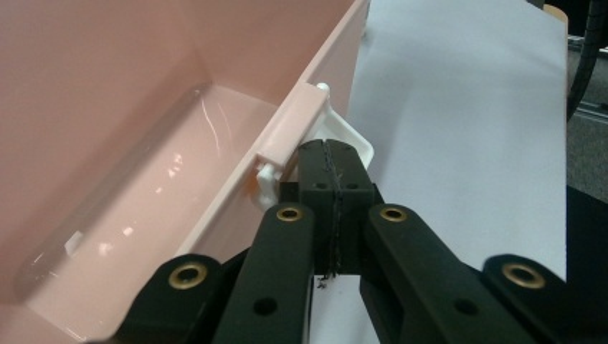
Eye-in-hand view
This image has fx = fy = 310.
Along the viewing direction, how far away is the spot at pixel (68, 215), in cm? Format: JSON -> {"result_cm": 21.2}
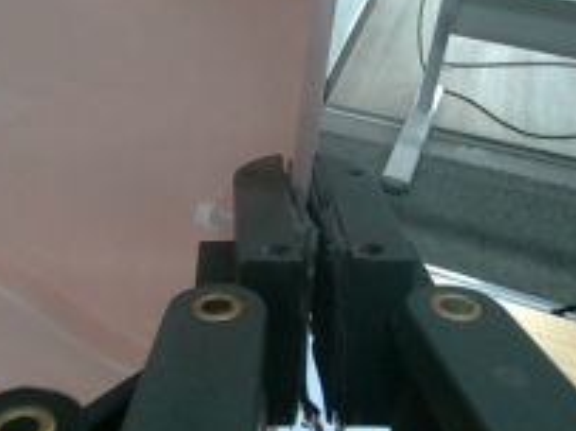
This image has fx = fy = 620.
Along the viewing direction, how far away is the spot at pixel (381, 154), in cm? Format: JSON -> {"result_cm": 160.3}
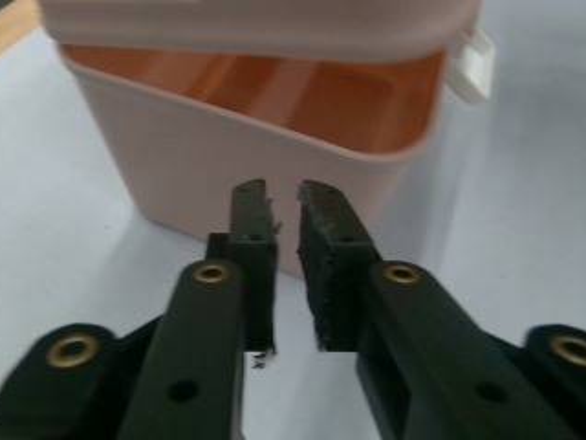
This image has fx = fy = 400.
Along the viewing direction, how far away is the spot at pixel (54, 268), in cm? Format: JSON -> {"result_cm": 23.3}
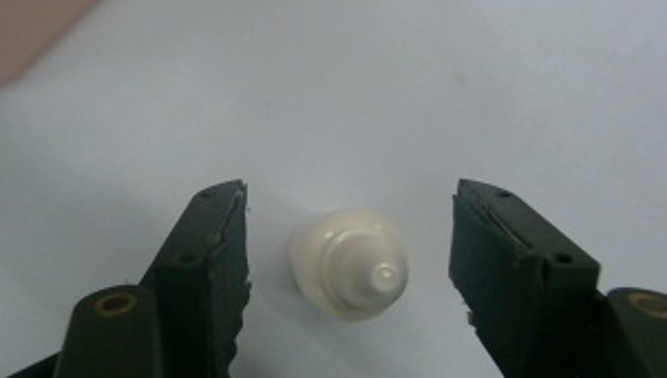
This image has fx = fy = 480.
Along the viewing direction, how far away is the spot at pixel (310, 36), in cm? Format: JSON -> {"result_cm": 18.5}
